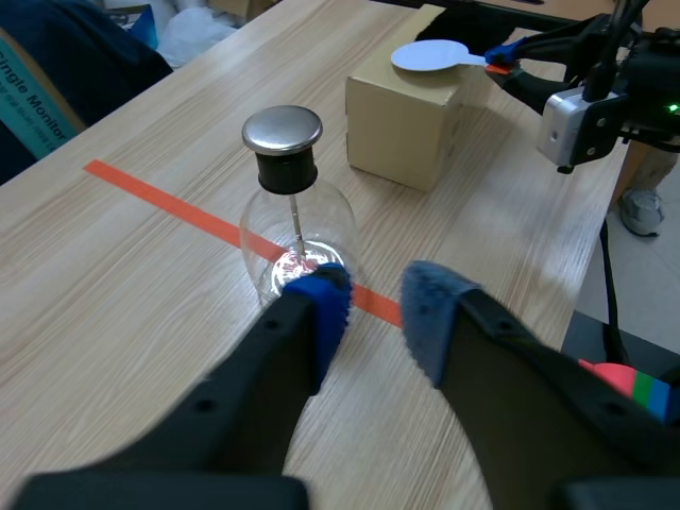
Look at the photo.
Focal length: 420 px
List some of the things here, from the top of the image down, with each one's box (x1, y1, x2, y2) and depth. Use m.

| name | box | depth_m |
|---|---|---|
| beige cardboard box | [346, 5, 493, 191] | 0.385 |
| white plastic bag | [157, 7, 237, 69] | 2.100 |
| clear glass jar | [240, 106, 359, 305] | 0.293 |
| orange tape strip | [84, 160, 402, 327] | 0.358 |
| gray shoe | [619, 189, 665, 237] | 1.254 |

